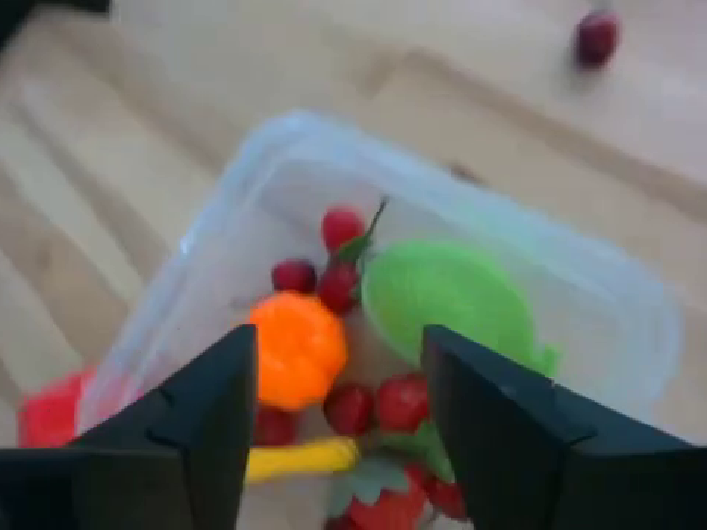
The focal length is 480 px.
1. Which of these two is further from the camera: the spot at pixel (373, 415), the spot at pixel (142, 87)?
Comparing how far the spot at pixel (373, 415) and the spot at pixel (142, 87) are from the camera, the farther is the spot at pixel (142, 87).
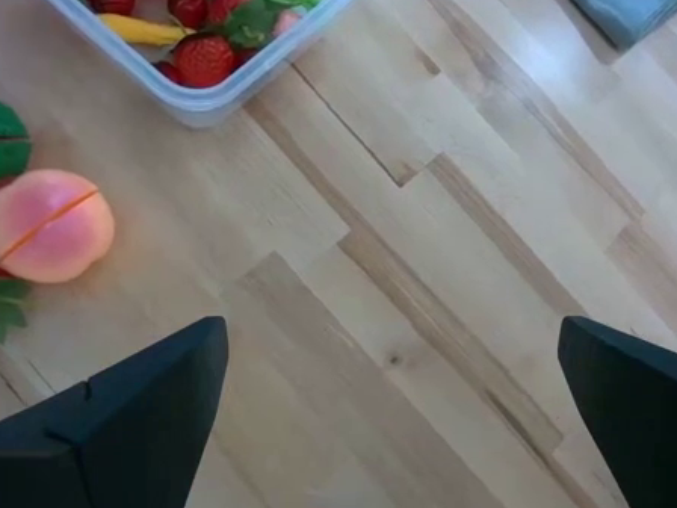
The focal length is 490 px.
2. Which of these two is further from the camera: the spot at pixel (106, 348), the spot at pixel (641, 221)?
Comparing how far the spot at pixel (106, 348) and the spot at pixel (641, 221) are from the camera, the farther is the spot at pixel (641, 221).
